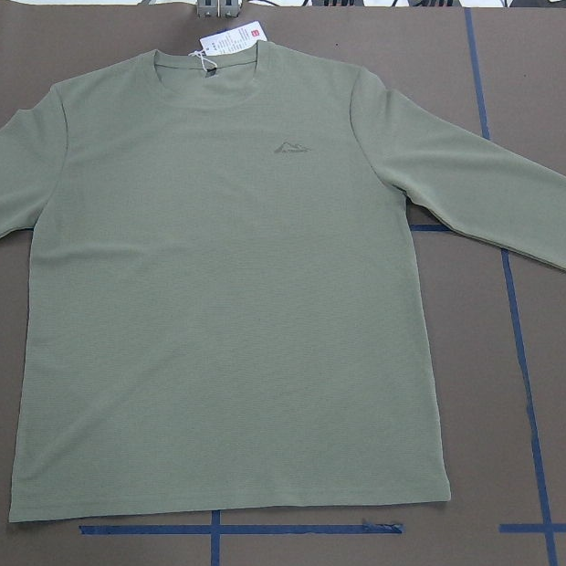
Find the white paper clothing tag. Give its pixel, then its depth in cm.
(246, 35), 102.0 cm
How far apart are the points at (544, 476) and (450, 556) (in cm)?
15.8
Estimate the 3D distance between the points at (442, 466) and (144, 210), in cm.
51.9
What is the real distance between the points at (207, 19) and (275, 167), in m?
0.291
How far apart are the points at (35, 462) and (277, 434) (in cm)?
29.7
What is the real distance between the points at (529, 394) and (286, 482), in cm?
33.5
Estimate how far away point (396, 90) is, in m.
0.973
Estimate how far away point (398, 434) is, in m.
0.795
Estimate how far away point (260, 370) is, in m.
0.825
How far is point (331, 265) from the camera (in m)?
0.881
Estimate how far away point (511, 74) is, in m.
0.992
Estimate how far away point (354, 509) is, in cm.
76.6
